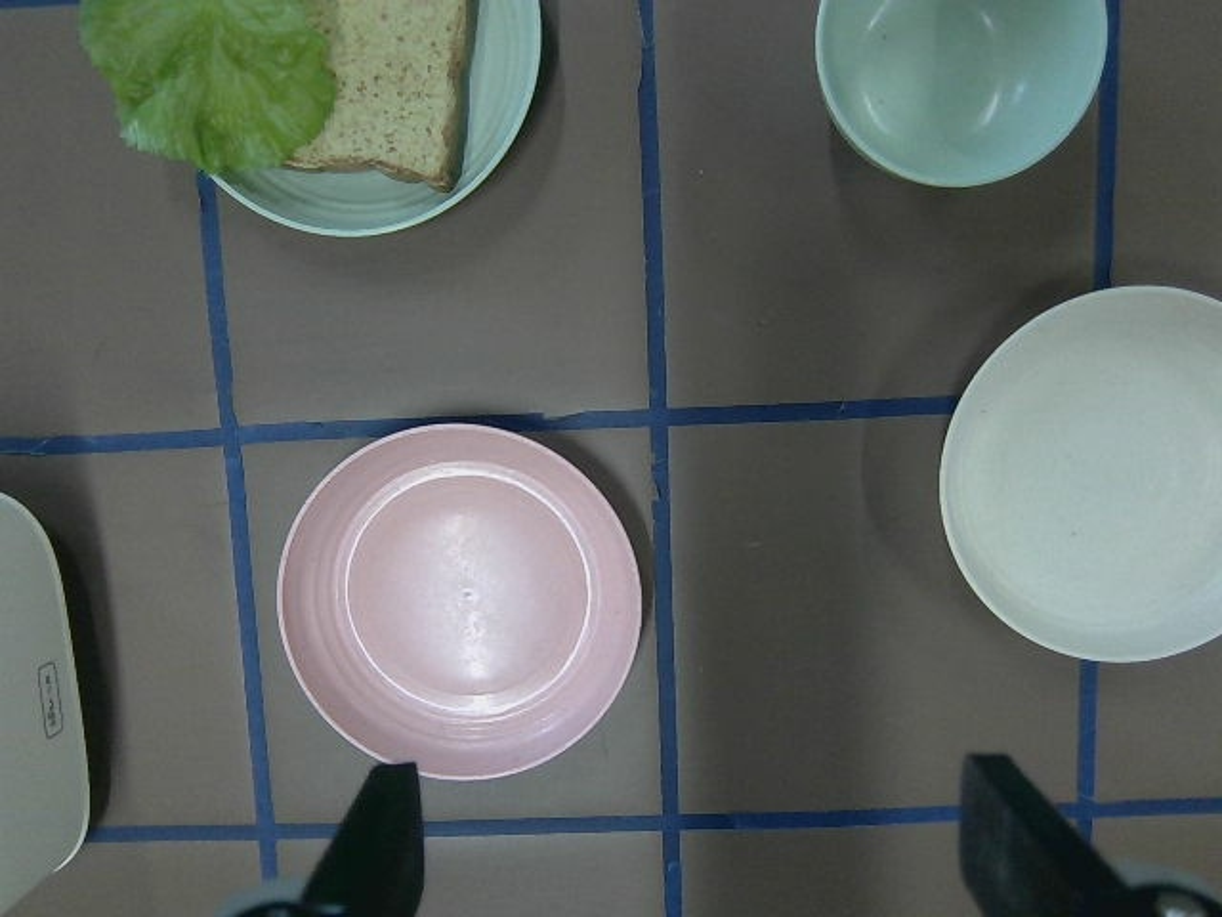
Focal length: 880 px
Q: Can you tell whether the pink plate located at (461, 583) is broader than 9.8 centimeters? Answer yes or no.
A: Yes.
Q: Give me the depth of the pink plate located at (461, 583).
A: 0.510 meters.
